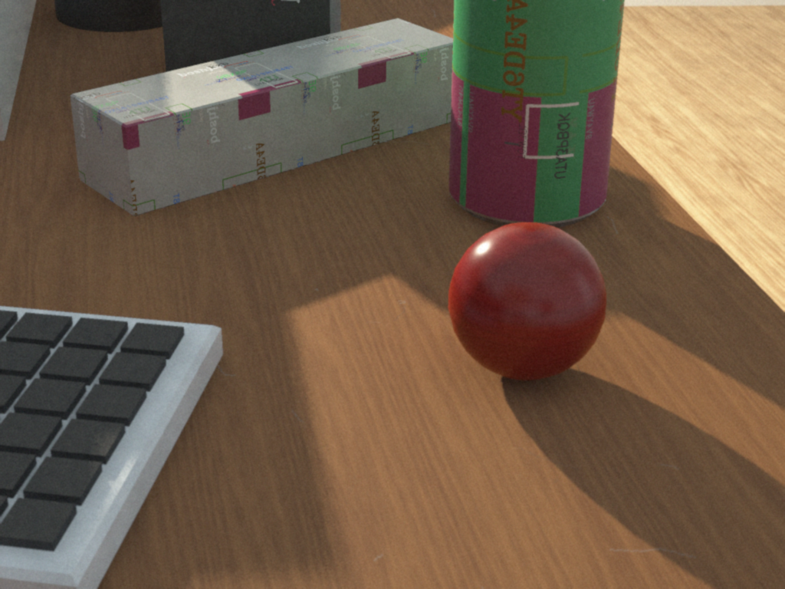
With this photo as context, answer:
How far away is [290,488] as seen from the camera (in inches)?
15.17

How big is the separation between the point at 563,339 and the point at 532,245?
1.20 inches

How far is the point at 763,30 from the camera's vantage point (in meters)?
3.46

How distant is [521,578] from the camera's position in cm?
35.2

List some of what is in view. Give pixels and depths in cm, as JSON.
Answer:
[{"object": "ball", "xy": [527, 301], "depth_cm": 40.7}]

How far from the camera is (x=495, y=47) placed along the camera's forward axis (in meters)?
0.51

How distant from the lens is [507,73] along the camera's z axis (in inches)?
19.95

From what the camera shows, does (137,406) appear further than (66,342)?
No

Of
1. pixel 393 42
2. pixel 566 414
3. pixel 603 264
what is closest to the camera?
pixel 566 414

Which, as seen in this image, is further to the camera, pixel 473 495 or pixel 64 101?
pixel 64 101

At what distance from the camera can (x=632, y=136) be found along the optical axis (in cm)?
280.5

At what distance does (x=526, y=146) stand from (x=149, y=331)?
6.75 inches

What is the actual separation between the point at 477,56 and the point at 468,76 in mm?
10

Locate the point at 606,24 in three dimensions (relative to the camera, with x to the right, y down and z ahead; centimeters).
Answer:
(8.1, -10.2, 50.5)

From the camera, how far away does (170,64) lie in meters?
0.65

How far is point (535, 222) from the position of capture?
53.3cm

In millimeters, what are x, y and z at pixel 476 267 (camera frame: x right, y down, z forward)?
(26, -8, 417)

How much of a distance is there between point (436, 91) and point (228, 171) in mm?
117
